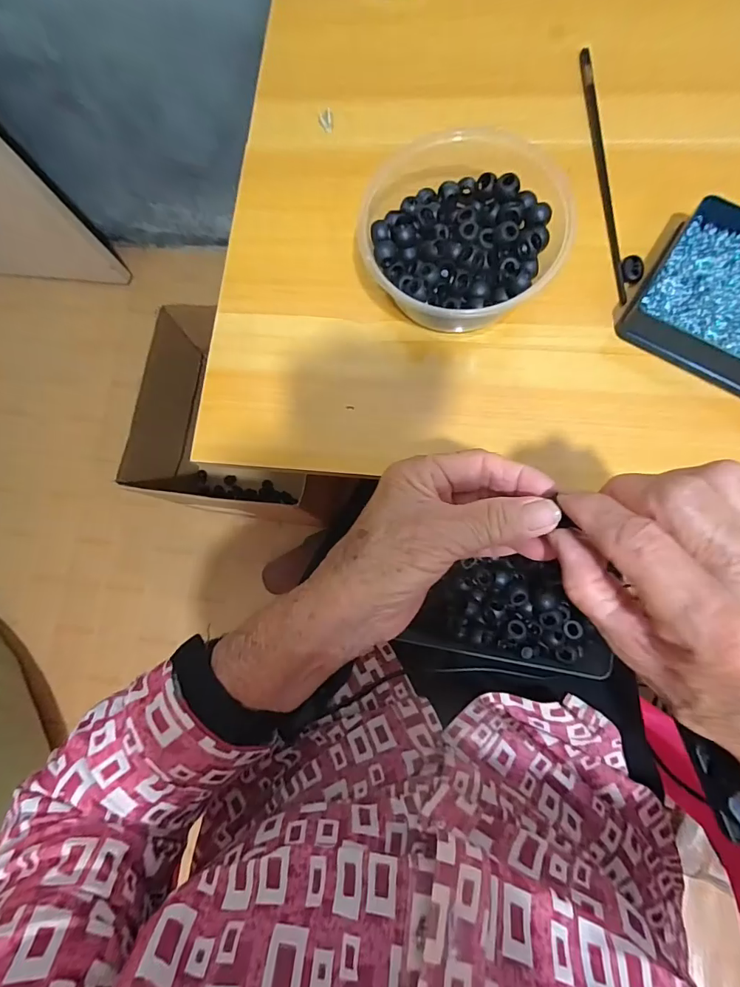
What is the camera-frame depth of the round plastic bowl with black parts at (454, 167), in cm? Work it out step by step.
Edges: (356, 231), (574, 231)
Real size parallel to the image plane ≈ 16.3 cm
Apparent size = 574 − 356 = 218 px
Focal length ≈ 440 px
Depth = focal length × real size ÷ apparent size = 440 × 16.3 ÷ 218 = 32.9 cm
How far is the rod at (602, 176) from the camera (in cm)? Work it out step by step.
Edges: (583, 47), (622, 305)
Real size parallel to the image plane ≈ 21.2 cm
Apparent size = √((622 − 583)² + (305 − 47)²) = 261 px
Depth = focal length × real size ÷ apparent size = 440 × 21.2 ÷ 261 = 35.7 cm
